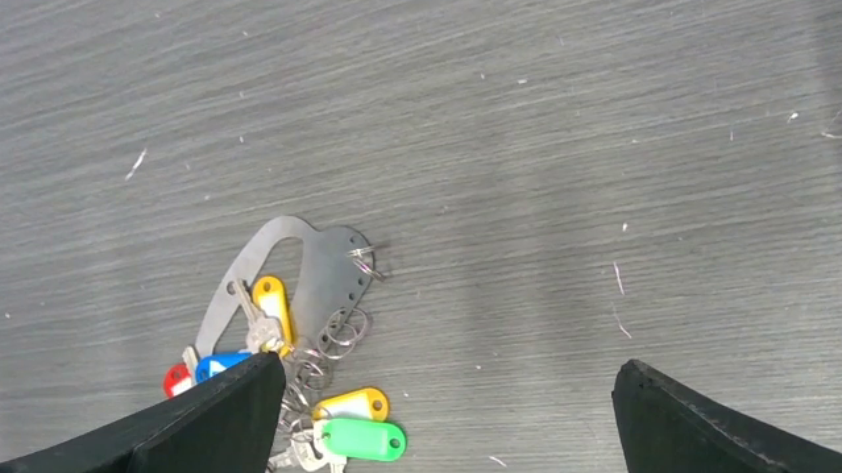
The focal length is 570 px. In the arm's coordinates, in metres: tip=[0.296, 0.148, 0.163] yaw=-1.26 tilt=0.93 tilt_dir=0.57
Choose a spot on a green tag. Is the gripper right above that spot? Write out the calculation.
Green tag: pixel (361, 439)
Spot straight below the gripper: (545, 341)
Error right in the picture ≈ -0.103 m
Error up in the picture ≈ -0.056 m
Picture right, in the arm's axes = (cos(yaw), sin(yaw)) = (cos(-1.26), sin(-1.26)) = (0.306, -0.952)
Picture up, in the arm's axes = (-sin(yaw), cos(yaw)) = (0.952, 0.306)
Move = error right × picture right + error up × picture up = -0.103 × (0.306, -0.952) + (-0.056) × (0.952, 0.306) = (-0.085, 0.081) m
New position = tip + move = (0.296, 0.148) + (-0.085, 0.081) = (0.211, 0.229) m
Length of the move = √((-0.085)² + 0.081²) = 0.117 m
Lined up (within 0.02 m)? 0.117 ≥ 0.02, so no
